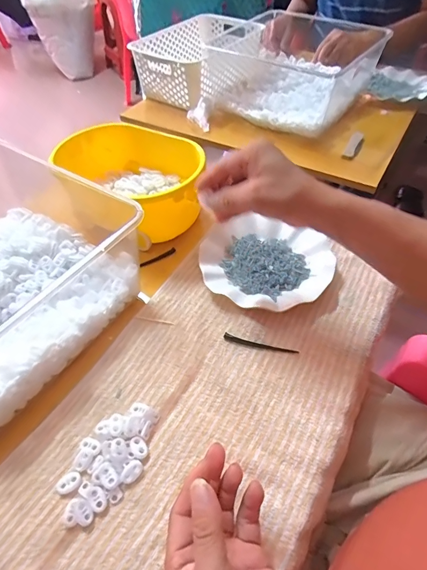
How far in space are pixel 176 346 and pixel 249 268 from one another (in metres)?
0.150

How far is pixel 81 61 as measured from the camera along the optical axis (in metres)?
2.320

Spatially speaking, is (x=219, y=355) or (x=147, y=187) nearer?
(x=219, y=355)

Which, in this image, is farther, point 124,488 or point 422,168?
point 422,168

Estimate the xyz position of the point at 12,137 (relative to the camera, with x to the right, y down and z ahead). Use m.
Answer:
(-1.083, -0.797, 1.947)

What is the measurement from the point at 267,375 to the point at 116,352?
0.185m

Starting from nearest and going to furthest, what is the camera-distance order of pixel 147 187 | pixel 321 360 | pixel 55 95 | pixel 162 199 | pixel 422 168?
1. pixel 321 360
2. pixel 162 199
3. pixel 147 187
4. pixel 422 168
5. pixel 55 95

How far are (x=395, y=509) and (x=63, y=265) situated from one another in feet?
1.456

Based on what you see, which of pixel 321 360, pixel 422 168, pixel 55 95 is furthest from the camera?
pixel 55 95

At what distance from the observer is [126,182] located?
0.607 m

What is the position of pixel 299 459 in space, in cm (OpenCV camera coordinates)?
(8.4, 17.2, 35.6)

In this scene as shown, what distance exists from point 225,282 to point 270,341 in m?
0.105

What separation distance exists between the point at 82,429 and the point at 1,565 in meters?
0.122

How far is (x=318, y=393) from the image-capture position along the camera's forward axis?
1.315 feet

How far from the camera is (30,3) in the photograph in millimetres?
2048

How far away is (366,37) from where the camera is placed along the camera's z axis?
0.862 meters

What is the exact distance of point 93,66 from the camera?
94.39 inches

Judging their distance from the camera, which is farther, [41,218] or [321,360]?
[41,218]

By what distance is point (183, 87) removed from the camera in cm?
80.7

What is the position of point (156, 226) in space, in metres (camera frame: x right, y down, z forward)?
(-0.083, -0.085, 0.522)

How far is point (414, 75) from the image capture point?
3.041 ft

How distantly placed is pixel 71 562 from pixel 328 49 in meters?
1.140

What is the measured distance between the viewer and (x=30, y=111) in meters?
1.913
